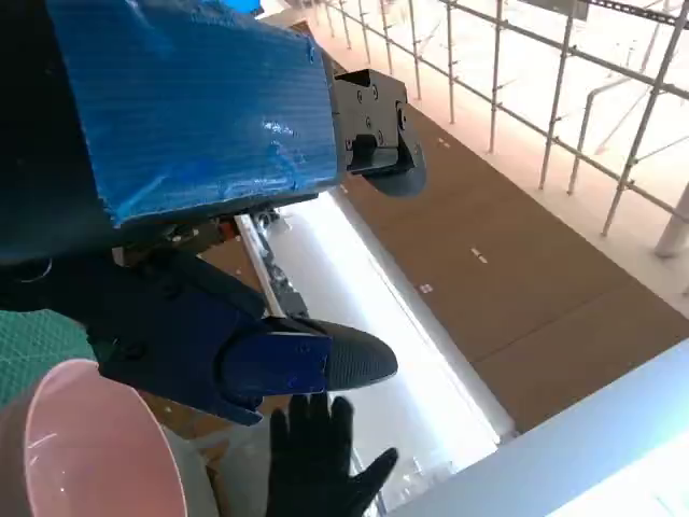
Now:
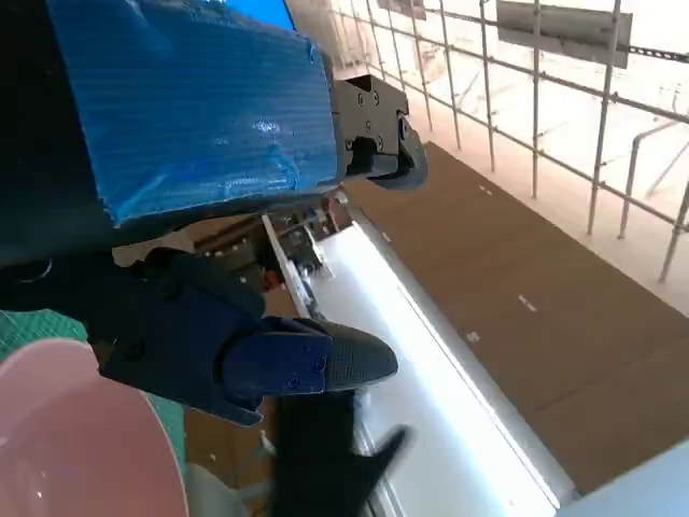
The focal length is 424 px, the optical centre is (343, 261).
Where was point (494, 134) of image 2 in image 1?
[455, 84]
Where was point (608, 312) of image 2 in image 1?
[554, 265]
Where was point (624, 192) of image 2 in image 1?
[576, 148]
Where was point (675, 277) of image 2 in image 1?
[616, 231]
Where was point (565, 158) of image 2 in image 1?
[522, 112]
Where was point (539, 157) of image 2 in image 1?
[498, 111]
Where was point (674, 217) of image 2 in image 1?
[619, 173]
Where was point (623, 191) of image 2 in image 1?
[575, 146]
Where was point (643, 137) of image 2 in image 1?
[597, 93]
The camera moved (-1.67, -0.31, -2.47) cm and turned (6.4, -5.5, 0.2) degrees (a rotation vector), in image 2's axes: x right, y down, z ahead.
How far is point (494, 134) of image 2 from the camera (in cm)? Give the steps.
Match in image 1: (455, 84)
Lens distortion: small
Without the rotation = (455, 84) rotated by (-6.4, 5.5, -0.2) degrees = (494, 133)
Shift in y = 133 − 134 = -1 px, too small to triangulate
Depth by eye ≈ 353.7 cm
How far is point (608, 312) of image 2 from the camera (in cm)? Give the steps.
Match in image 1: (554, 265)
Lens distortion: small
Without the rotation = (554, 265) rotated by (-6.4, 5.5, -0.2) degrees = (609, 313)
Shift in x = 609 − 608 = 1 px, too small to triangulate
Depth by eye ≈ 206.9 cm
